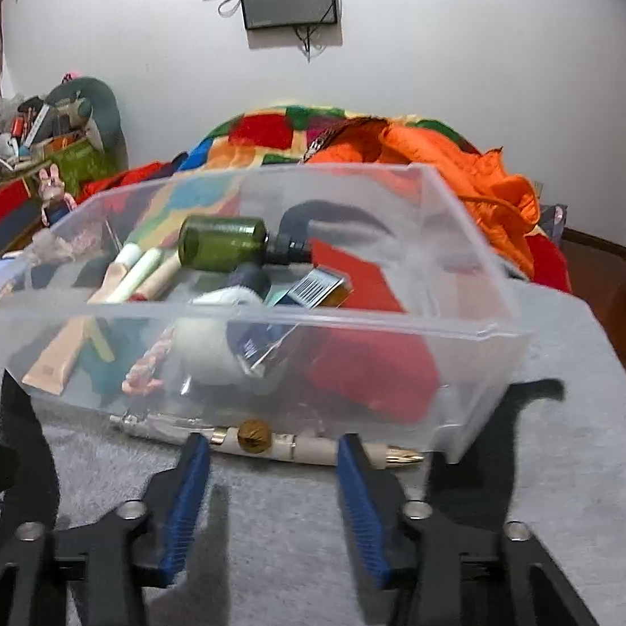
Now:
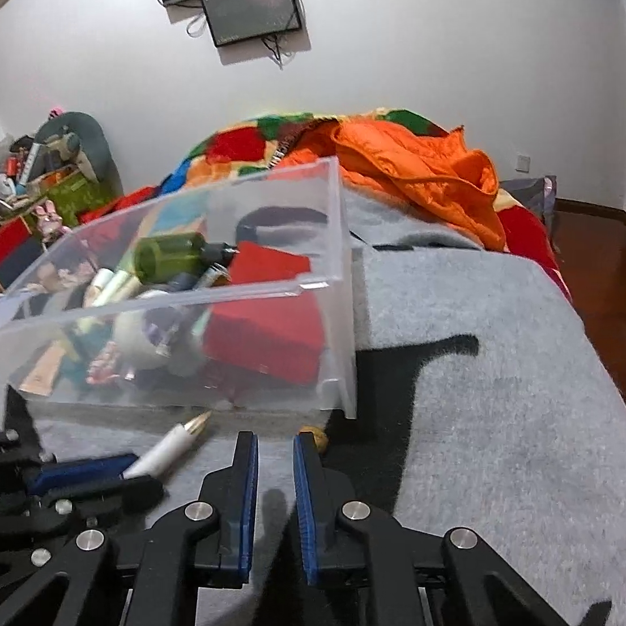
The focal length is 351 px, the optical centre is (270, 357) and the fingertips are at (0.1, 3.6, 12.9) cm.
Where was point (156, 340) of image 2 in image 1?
[247, 359]
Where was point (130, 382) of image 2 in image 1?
[182, 396]
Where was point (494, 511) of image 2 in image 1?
[575, 555]
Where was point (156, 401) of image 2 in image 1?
[212, 419]
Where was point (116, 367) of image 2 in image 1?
[157, 371]
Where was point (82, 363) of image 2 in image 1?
[114, 363]
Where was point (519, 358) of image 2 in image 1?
[593, 408]
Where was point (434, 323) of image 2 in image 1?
[523, 362]
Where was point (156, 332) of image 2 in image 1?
[250, 350]
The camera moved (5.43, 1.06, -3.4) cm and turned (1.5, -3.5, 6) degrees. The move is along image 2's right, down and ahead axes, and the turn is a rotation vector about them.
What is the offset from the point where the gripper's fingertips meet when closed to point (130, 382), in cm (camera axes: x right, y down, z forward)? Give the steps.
Same point in image 1: (182, 396)
Lens distortion: too large to triangulate
Estimated depth: about 17.5 cm
Right of the camera: about -7.4 cm
Down from the camera: about 1.3 cm
From the fingertips = (right, down, depth) - fingertips = (-7.4, 1.3, 17.5) - (0.1, 3.6, 12.9) = (-7.5, -2.3, 4.6) cm
Between the fingers? no
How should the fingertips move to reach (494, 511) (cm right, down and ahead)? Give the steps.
Same point in image 1: (575, 555)
Lens distortion: too large to triangulate
Estimated depth: about 11.0 cm
Right of the camera: about 9.1 cm
Down from the camera: about 6.2 cm
From the fingertips = (right, down, depth) - fingertips = (9.1, 6.2, 11.0) - (0.1, 3.6, 12.9) = (9.0, 2.6, -1.9) cm
Between the fingers? no
